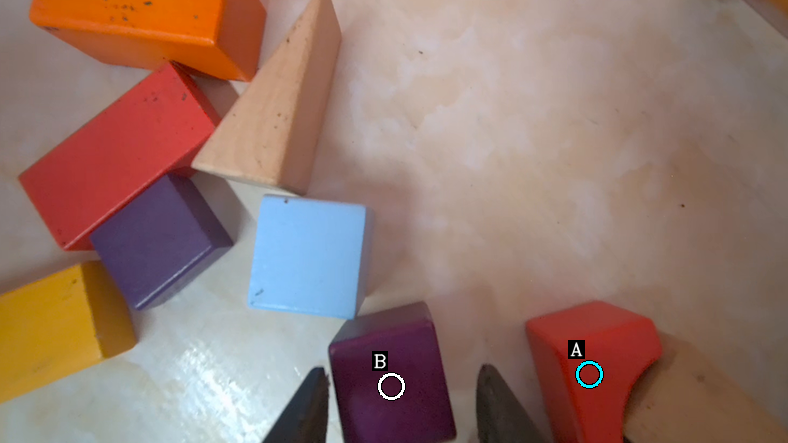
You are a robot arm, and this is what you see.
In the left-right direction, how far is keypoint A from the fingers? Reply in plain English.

Best guess: 5.1 cm to the right.

